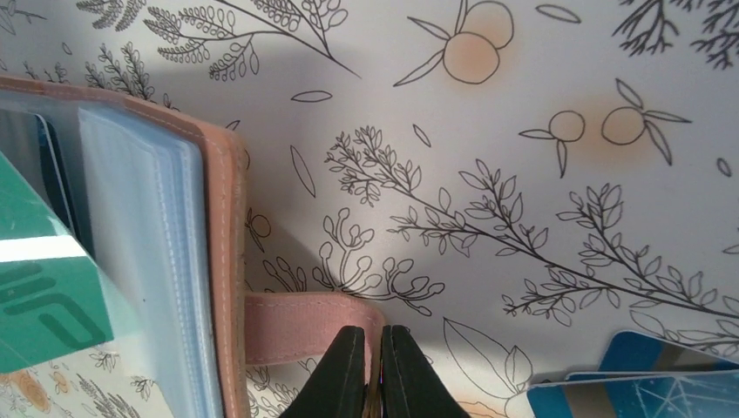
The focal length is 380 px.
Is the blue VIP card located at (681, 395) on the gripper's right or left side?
right
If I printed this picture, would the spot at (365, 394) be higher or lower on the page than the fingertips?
lower
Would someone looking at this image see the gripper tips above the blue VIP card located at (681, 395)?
yes
